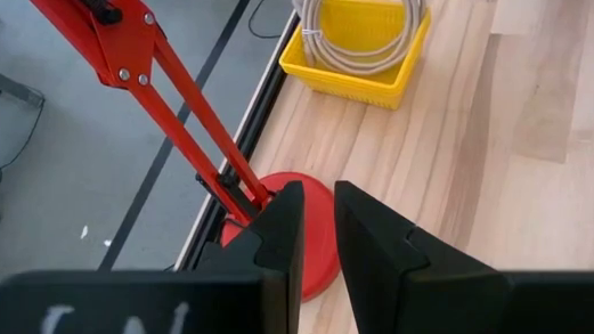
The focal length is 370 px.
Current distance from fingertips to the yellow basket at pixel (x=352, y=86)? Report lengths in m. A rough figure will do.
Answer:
The yellow basket at pixel (x=352, y=86) lies roughly 0.32 metres from the fingertips.
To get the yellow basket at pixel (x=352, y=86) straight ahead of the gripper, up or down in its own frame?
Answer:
For pointing at the yellow basket at pixel (x=352, y=86), the required vertical shift in the gripper's own frame is down.
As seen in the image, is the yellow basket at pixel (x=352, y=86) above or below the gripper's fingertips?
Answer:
In the image, the yellow basket at pixel (x=352, y=86) is above the gripper's fingertips.
